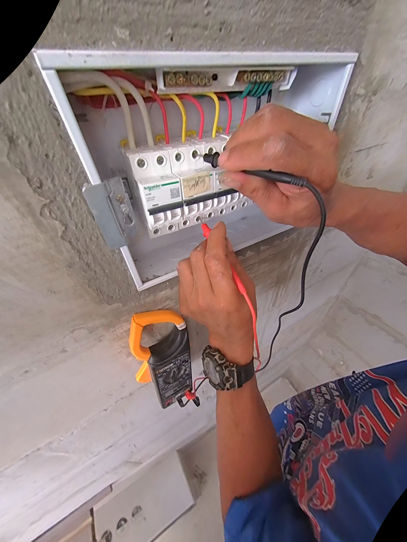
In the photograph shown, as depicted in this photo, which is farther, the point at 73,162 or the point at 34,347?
the point at 34,347

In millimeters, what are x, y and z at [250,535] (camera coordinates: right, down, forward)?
(51, 286, 204)

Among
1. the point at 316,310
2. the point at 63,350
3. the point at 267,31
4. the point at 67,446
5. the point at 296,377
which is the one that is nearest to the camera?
the point at 267,31

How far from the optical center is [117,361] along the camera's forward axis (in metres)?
0.292

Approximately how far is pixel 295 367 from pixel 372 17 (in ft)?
4.823

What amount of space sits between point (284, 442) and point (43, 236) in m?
0.528

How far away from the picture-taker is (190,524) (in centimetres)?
93.2

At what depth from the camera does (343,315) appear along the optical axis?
2.537 ft

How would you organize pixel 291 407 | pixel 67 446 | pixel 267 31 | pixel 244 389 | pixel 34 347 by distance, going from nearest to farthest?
1. pixel 267 31
2. pixel 34 347
3. pixel 244 389
4. pixel 67 446
5. pixel 291 407

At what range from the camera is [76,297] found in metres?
0.195

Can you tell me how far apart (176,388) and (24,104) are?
0.399 metres

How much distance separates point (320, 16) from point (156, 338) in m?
0.403

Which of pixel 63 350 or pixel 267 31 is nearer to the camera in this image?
pixel 267 31

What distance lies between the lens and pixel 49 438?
0.323m

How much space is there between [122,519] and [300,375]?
1.142m

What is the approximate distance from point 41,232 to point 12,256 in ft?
0.095

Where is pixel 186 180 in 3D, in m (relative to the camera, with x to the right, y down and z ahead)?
(-0.016, -0.085, 0.178)

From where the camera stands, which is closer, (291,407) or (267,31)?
(267,31)

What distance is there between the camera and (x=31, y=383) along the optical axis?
23.1cm

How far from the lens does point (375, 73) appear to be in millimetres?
223

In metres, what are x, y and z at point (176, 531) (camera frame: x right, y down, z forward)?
(-0.131, 1.286, 0.930)

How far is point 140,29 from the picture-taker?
116mm

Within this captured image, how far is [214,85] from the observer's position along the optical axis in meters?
0.171
